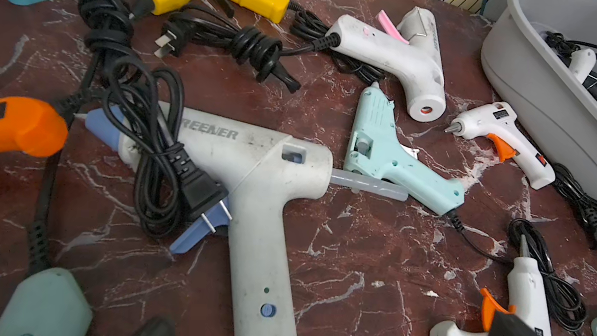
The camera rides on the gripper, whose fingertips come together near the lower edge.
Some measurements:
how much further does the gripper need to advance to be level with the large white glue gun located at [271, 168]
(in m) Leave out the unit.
0.132
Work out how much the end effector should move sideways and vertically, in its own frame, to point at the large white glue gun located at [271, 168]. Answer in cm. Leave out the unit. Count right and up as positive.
-4.1, -3.0
